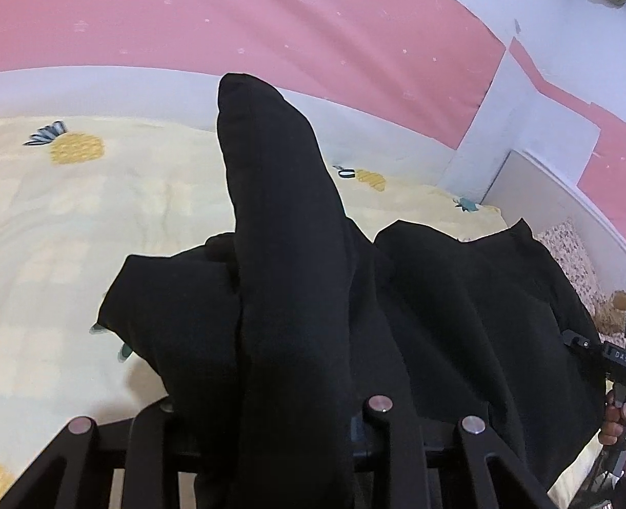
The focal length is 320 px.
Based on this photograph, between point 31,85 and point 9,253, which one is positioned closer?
point 9,253

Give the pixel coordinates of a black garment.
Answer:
(459,318)

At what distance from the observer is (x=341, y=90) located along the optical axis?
723 mm

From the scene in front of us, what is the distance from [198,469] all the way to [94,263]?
368 millimetres

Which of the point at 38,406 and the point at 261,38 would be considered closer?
the point at 38,406

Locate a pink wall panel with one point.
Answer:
(125, 0)

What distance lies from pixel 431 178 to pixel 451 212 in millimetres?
151

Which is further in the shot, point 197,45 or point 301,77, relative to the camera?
point 301,77

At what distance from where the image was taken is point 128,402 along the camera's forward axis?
9.24 inches

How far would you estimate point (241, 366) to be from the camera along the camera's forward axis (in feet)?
0.264

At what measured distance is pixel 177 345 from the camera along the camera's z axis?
0.254 ft

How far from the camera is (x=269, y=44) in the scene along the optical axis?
1.922 feet

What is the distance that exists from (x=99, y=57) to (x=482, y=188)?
4.484 feet

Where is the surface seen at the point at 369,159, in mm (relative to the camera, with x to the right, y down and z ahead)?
(172, -279, 902)

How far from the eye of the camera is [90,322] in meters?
0.274

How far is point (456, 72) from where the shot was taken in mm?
783

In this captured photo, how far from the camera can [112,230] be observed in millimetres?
383

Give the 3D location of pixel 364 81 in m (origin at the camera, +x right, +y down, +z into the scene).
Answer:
(0.144, -0.446, 0.725)

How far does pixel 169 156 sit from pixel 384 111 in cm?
58.4
